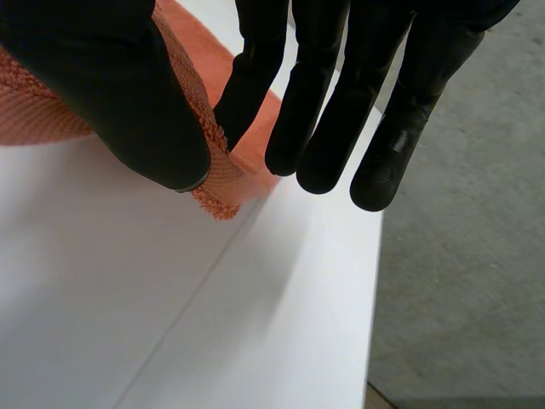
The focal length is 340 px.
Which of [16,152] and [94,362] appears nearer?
[94,362]

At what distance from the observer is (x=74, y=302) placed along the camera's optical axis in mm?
145

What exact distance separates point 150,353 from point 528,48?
682mm

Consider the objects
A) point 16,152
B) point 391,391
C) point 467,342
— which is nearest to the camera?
point 16,152

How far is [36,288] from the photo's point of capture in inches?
5.48

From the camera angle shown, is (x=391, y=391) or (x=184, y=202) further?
(x=391, y=391)

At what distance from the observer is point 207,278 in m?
0.193

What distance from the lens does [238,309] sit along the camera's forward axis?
0.634 feet

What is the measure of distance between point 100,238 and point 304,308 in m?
0.134

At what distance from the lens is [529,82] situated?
21.89 inches

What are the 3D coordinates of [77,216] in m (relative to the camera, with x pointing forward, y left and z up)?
(0.167, 0.096, -0.008)

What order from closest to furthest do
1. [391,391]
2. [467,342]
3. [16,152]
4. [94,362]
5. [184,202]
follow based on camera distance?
[94,362] < [16,152] < [184,202] < [467,342] < [391,391]

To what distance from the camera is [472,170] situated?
66.0cm

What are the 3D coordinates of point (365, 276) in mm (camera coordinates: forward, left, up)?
(290, -83, -65)

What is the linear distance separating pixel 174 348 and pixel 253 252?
8.3 centimetres

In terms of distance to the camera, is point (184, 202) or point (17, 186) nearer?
point (17, 186)

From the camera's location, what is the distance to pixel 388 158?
0.111m

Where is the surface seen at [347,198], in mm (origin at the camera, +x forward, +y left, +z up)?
(349, -81, 3)

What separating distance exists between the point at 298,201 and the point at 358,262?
76mm

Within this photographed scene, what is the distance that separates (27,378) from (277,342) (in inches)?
4.75

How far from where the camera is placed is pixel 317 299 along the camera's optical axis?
0.780ft

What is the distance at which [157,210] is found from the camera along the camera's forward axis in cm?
19.8

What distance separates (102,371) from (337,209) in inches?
9.44
